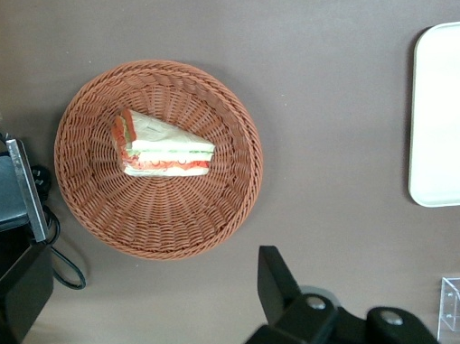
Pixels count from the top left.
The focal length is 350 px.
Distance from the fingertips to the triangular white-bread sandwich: 261 millimeters.
